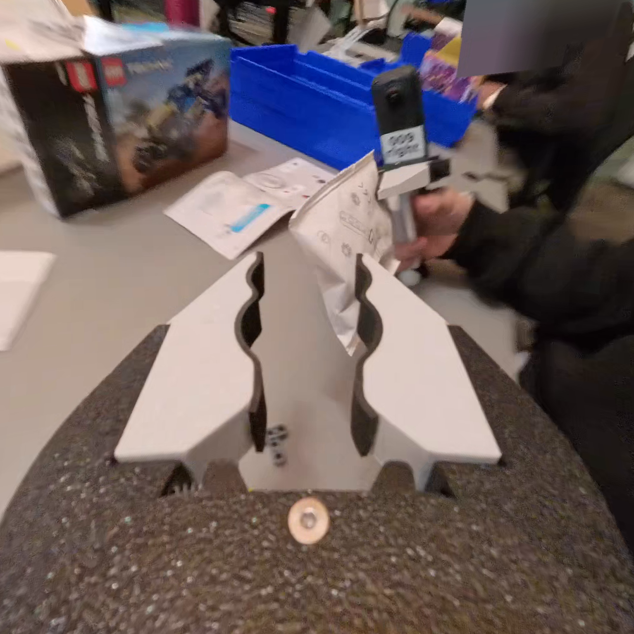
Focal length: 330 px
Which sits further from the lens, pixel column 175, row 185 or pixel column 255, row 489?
pixel column 175, row 185
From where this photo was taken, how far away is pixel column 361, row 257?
13.2 cm
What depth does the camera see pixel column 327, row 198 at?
16.6 cm
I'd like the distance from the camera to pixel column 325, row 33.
344.4 cm
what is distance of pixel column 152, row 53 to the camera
30.2 cm
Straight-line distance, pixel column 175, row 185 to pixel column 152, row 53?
13.9 cm
